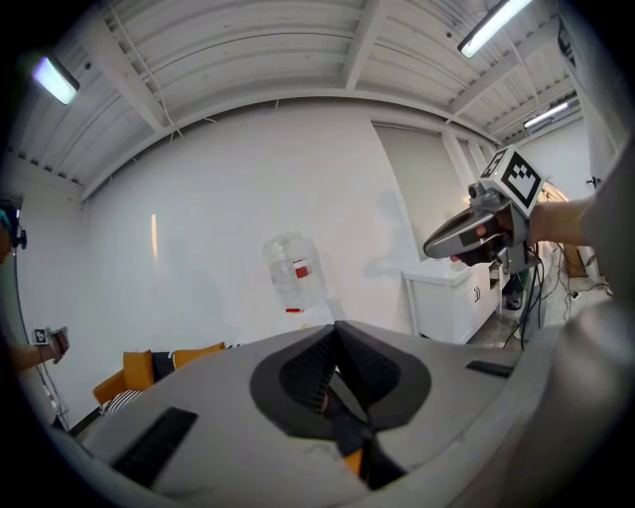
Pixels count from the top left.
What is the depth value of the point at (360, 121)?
Around 128.8 cm.
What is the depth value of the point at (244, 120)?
Around 106.3 cm.
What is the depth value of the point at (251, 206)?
Around 104.4 cm.
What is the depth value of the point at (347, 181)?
Around 119.4 cm.
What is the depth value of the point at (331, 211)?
Around 114.8 cm.
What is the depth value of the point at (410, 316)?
Around 122.2 cm.
